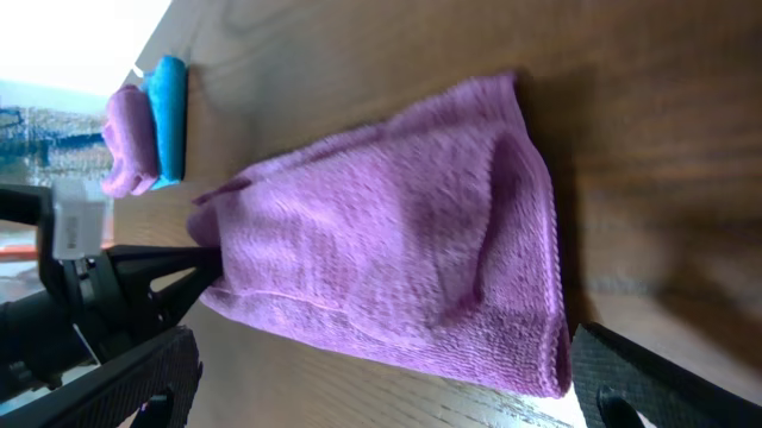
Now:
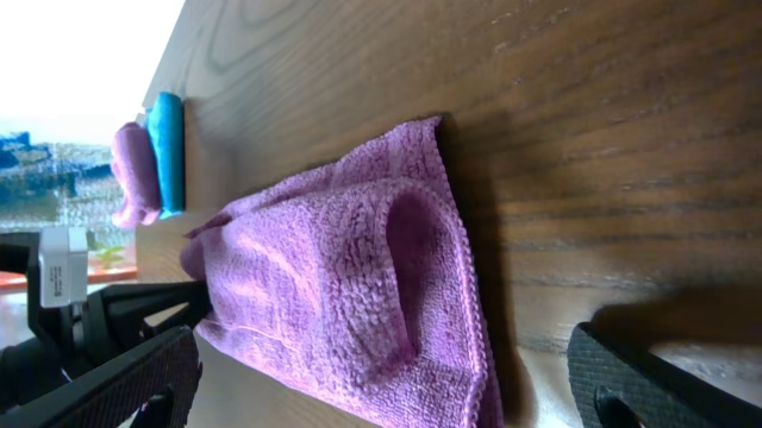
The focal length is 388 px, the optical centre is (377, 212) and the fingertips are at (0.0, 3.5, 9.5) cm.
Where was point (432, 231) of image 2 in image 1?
[512, 178]
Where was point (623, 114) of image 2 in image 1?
[729, 64]
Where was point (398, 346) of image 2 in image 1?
[465, 292]
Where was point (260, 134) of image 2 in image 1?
[286, 98]
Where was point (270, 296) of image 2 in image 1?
[301, 256]
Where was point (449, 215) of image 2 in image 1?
[535, 162]
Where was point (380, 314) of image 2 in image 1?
[464, 253]
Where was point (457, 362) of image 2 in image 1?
[529, 305]
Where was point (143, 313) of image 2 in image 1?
[151, 274]
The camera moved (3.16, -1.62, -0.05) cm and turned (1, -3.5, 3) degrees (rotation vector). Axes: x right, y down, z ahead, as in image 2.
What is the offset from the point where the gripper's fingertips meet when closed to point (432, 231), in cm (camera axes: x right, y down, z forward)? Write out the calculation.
In image 1: (512, 178)
Lens distortion: small
With the camera's turn undone = (512, 178) rotated by (-1, 3.5, -3) degrees = (537, 176)
Parallax in x = 537 - 432 = 105 px
Pixels from centre = 537 - 377 = 160 px
Depth = (focal length * move right - pixels from centre * move ahead) / parallax = (388 * 3.16 - 160 * (-0.05)) / 105 = (1226.08 - (-8)) / 105 = 1234.08 / 105 = 11.8 cm
Right of the camera = (x - centre x) * depth / focal length = (432 - 377) * 11.8 / 388 = 1.7 cm
Down from the camera = (y - centre y) * depth / focal length = (231 - 212) * 11.8 / 388 = 0.6 cm
From the fingertips = (right, down, depth) - fingertips = (1.7, 0.6, 11.8) - (0.0, 3.5, 9.5) = (1.7, -2.9, 2.3) cm
Is that point where the fingertips would close? no
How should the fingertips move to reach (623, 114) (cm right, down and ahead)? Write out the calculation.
In image 1: (729, 64)
Lens distortion: small
With the camera's turn undone = (729, 64) rotated by (-1, 3.5, -3) degrees = (763, 43)
Parallax in x = 763 - 623 = 140 px
Pixels from centre = 763 - 377 = 386 px
Depth = (focal length * move right - pixels from centre * move ahead) / parallax = (388 * 3.16 - 386 * (-0.05)) / 140 = (1226.08 - (-19.3)) / 140 = 1245.38 / 140 = 8.9 cm
Right of the camera = (x - centre x) * depth / focal length = (623 - 377) * 8.9 / 388 = 5.6 cm
Down from the camera = (y - centre y) * depth / focal length = (114 - 212) * 8.9 / 388 = -2.2 cm
From the fingertips = (right, down, depth) - fingertips = (5.6, -2.2, 8.9) - (0.0, 3.5, 9.5) = (5.6, -5.7, -0.6) cm
Is that point where the fingertips would close? no
